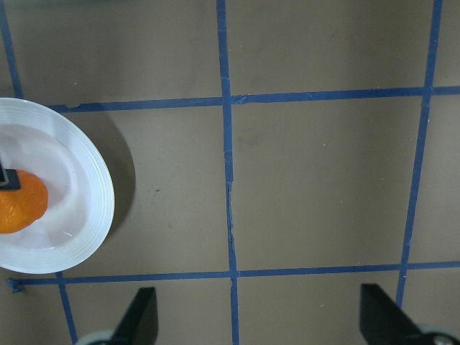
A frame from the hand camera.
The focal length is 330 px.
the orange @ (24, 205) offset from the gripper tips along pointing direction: 21.4 cm
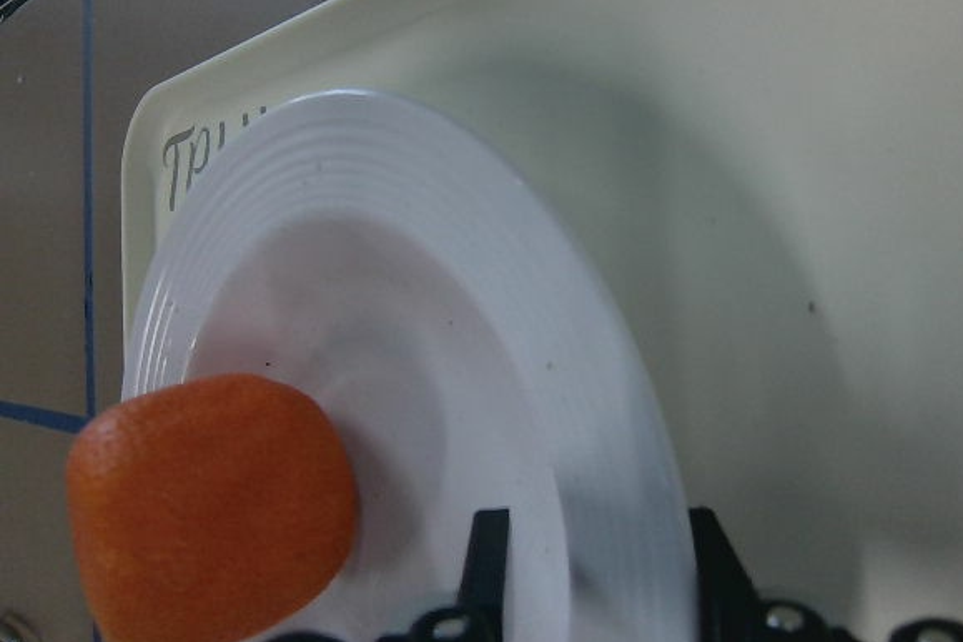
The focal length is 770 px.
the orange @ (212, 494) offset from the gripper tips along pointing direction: 1.9 cm
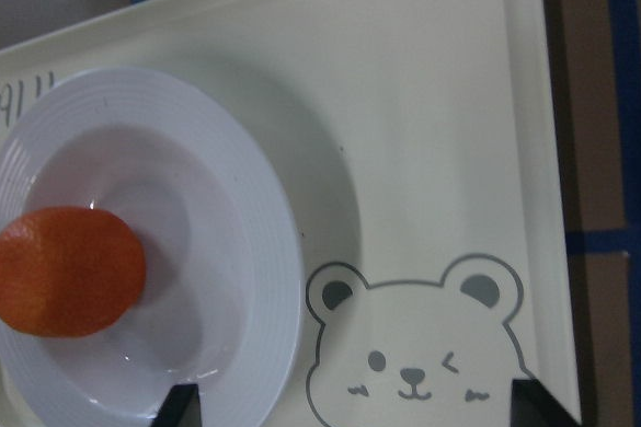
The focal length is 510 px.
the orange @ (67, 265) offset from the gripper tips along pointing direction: 8.8 cm
